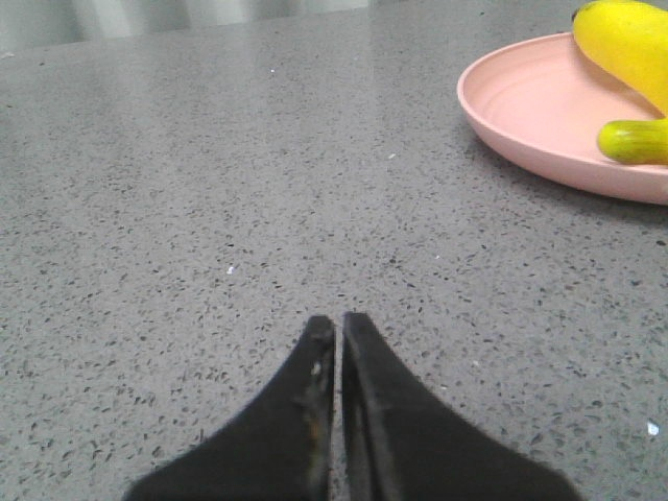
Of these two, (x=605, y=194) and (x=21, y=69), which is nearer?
(x=605, y=194)

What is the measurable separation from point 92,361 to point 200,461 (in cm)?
14.5

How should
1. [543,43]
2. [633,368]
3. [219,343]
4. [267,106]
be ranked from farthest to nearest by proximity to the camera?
[267,106]
[543,43]
[219,343]
[633,368]

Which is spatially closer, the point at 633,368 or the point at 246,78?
the point at 633,368

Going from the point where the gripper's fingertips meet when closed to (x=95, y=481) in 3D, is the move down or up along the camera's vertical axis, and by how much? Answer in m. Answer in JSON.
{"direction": "down", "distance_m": 0.037}

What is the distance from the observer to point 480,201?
24.3cm

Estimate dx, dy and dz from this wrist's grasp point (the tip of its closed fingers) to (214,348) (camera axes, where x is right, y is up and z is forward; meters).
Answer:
(-0.042, -0.009, 0.066)

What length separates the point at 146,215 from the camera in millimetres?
264

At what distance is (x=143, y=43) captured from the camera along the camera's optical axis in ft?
1.884

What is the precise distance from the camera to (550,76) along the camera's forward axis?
1.108 ft

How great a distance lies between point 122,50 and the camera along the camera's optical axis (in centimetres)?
55.7

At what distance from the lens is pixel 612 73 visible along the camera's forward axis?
30.7cm

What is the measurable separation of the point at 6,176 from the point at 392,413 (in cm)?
33.0

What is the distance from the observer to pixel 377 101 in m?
0.363

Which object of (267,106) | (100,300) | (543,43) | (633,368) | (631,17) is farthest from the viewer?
(267,106)

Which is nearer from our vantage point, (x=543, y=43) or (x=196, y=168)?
(x=196, y=168)

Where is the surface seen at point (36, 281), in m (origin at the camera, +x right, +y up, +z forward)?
(-0.130, -0.022, 0.226)

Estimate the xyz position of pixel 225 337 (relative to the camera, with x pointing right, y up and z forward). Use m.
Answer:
(-0.039, -0.039, 0.186)

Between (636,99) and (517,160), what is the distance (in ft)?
0.376

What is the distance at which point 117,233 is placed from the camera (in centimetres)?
25.3

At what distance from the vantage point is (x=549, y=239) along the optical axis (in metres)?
0.214

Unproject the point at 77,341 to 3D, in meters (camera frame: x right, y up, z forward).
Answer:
(-0.095, -0.042, 0.192)

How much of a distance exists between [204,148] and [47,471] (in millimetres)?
214

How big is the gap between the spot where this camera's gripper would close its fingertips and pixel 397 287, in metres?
0.088

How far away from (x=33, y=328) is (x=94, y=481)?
0.081m

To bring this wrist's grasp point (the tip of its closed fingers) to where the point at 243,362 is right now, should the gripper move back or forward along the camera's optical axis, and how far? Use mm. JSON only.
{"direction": "forward", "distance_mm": 59}

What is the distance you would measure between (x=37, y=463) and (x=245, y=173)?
17.6 centimetres
